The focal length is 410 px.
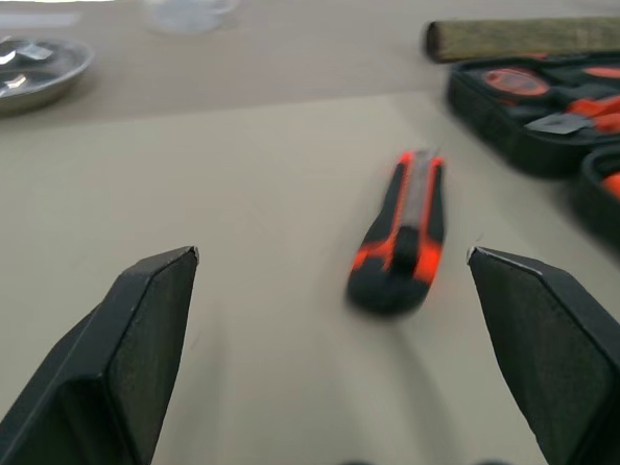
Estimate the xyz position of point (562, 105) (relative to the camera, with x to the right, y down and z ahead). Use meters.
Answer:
(0.187, -0.094, 0.309)

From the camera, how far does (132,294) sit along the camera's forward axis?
7.0 centimetres

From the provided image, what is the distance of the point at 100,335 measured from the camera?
6.2cm

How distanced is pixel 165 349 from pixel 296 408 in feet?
0.280

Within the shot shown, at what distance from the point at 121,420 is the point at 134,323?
0.048 feet

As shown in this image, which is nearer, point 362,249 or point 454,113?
point 362,249

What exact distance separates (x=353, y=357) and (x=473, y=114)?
22.2 cm

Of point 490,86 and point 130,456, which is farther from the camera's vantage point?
point 490,86

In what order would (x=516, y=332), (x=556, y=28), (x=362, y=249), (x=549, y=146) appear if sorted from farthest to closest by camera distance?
(x=556, y=28) > (x=549, y=146) > (x=362, y=249) > (x=516, y=332)

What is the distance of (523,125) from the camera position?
0.275 metres

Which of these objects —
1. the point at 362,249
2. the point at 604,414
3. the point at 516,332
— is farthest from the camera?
the point at 362,249

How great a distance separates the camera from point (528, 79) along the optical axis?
332 millimetres

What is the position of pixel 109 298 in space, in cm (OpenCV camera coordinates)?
(-3.4, 1.1, 6.9)

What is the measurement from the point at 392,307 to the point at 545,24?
430 mm

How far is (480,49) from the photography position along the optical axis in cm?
42.6

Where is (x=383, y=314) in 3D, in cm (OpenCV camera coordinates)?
(3.1, 3.5, 17.6)

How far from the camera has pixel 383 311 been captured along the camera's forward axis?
0.176m

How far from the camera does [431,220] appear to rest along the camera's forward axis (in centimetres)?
21.4

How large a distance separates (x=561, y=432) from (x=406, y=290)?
0.109 meters

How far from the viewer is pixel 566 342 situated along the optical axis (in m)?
0.068

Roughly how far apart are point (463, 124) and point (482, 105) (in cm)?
3.6

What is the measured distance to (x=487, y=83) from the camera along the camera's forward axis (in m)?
0.316

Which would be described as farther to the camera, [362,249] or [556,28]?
[556,28]
